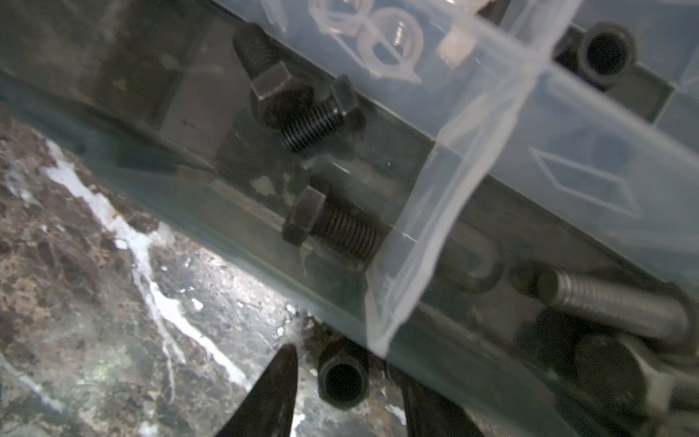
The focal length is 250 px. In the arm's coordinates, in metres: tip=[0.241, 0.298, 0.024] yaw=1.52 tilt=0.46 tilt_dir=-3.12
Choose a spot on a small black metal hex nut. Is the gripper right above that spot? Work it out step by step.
Small black metal hex nut: at (343, 380)
Spot straight below the gripper: (346, 351)
Offset right in the picture ≈ -0.001 m
Offset up in the picture ≈ -0.014 m
Picture right, in the arm's axes = (cos(yaw), sin(yaw)) = (cos(1.52), sin(1.52)) = (0.051, 0.999)
Picture up, in the arm's axes = (-sin(yaw), cos(yaw)) = (-0.999, 0.051)
Move = offset right × picture right + offset up × picture up = -0.001 × (0.051, 0.999) + (-0.014) × (-0.999, 0.051) = (0.014, -0.002) m
Target = tip + move = (0.241, 0.298) + (0.014, -0.002) = (0.255, 0.296) m
Distance to move = √(0.014² + (-0.002)²) = 0.014 m
Lined up (within 0.02 m)? 0.014 < 0.02, so yes
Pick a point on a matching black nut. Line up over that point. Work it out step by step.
Matching black nut: at (605, 49)
Spot straight below the gripper: (346, 351)
Offset right in the picture ≈ 0.097 m
Offset up in the picture ≈ 0.108 m
Picture right, in the arm's axes = (cos(yaw), sin(yaw)) = (cos(1.52), sin(1.52)) = (0.051, 0.999)
Picture up, in the arm's axes = (-sin(yaw), cos(yaw)) = (-0.999, 0.051)
Move = offset right × picture right + offset up × picture up = 0.097 × (0.051, 0.999) + 0.108 × (-0.999, 0.051) = (-0.103, 0.102) m
Target = tip + move = (0.241, 0.298) + (-0.103, 0.102) = (0.138, 0.400) m
Distance to move = √((-0.103)² + 0.102²) = 0.145 m
Lined up already (within 0.02 m)? 0.145 ≥ 0.02, so no
